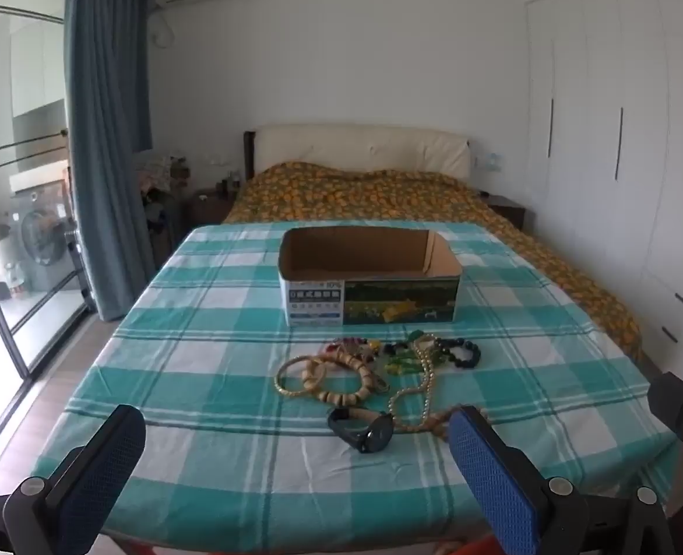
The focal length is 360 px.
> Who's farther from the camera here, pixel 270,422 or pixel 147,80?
pixel 147,80
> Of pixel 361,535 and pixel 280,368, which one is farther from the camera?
pixel 280,368
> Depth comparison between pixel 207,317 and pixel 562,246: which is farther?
pixel 562,246
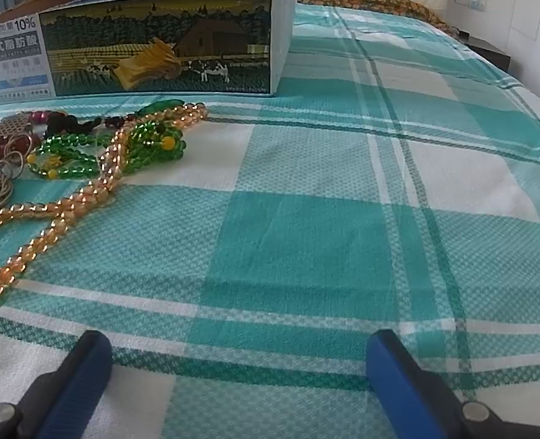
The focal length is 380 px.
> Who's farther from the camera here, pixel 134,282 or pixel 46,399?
pixel 134,282
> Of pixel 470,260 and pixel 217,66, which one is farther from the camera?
pixel 217,66
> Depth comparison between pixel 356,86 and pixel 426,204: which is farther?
pixel 356,86
